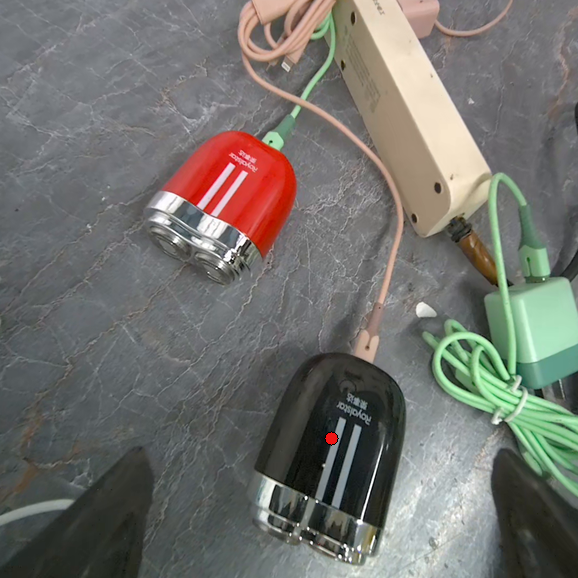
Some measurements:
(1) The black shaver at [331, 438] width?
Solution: The physical width of the black shaver at [331, 438] comes out to 5 cm.
